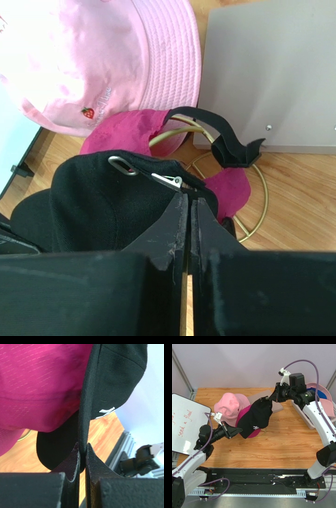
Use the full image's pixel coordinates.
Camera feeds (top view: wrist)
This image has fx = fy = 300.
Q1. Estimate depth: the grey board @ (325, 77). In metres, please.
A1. Around 0.388 m.

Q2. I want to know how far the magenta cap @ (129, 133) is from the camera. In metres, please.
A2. I'd say 0.309 m.

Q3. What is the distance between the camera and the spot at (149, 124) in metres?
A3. The camera is 0.323 m from the spot at (149, 124).

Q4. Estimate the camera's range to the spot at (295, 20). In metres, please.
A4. Roughly 0.423 m.

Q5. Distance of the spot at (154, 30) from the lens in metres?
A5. About 0.328 m.

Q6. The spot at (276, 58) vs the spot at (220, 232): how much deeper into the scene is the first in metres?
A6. Close to 0.333 m.

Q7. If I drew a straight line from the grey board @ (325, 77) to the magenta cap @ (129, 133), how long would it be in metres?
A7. Just about 0.278 m.

